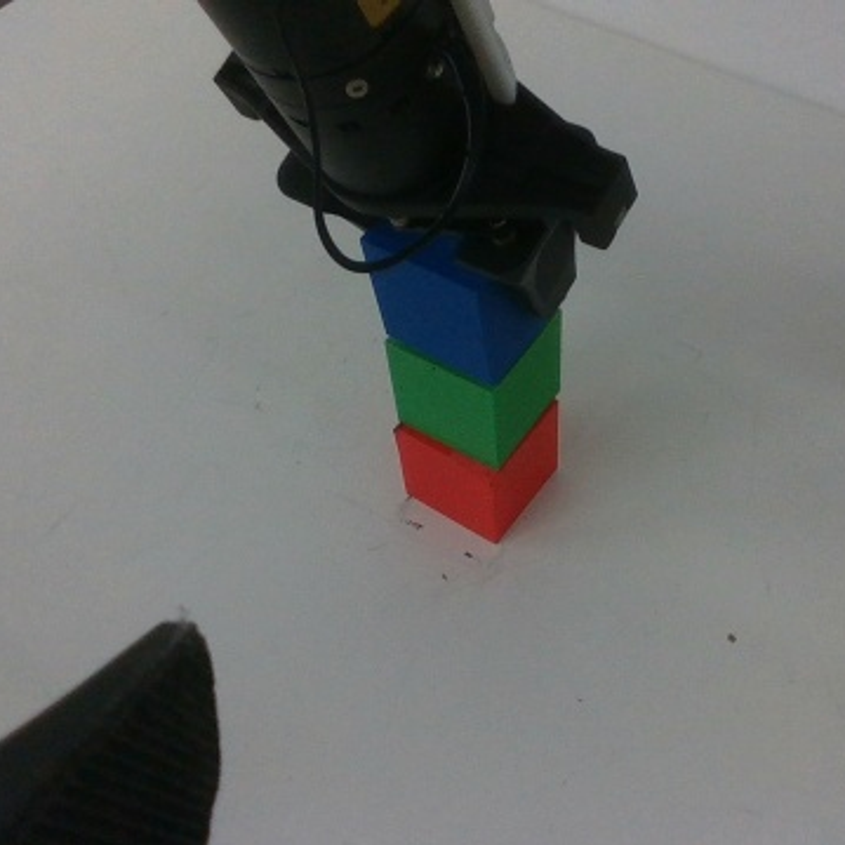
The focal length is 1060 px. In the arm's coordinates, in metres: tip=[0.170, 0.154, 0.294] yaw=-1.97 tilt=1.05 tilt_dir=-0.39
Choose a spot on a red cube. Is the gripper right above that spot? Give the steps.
Red cube: pixel (478, 478)
Spot straight below the gripper: below the image
Error right in the image ≈ -0.013 m
Error up in the image ≈ 0.211 m
Image right, in the arm's axes = (cos(yaw), sin(yaw)) = (cos(-1.97), sin(-1.97)) = (-0.389, -0.921)
Image up, in the arm's axes = (-sin(yaw), cos(yaw)) = (0.921, -0.389)
Move = error right × image right + error up × image up = -0.013 × (-0.389, -0.921) + 0.211 × (0.921, -0.389) = (0.199, -0.070) m
Goal = tip + move = (0.170, 0.154) + (0.199, -0.070) = (0.369, 0.084) m
Length of the move = √(0.199² + (-0.070)²) = 0.211 m
Lined up (within 0.02 m)? 0.211 ≥ 0.02, so no
